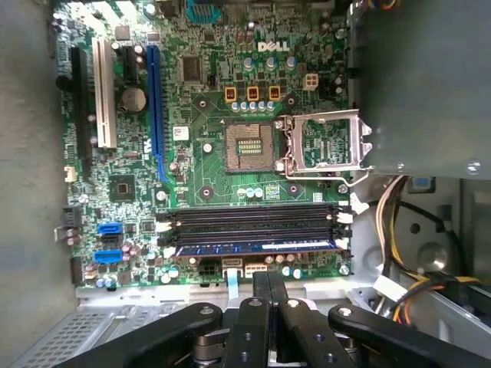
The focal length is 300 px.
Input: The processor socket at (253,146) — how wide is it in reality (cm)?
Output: 4.1cm, roughly.
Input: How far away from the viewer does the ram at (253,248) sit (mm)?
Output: Maybe 245mm.
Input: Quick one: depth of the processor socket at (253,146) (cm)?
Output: I'd say 25.9cm.
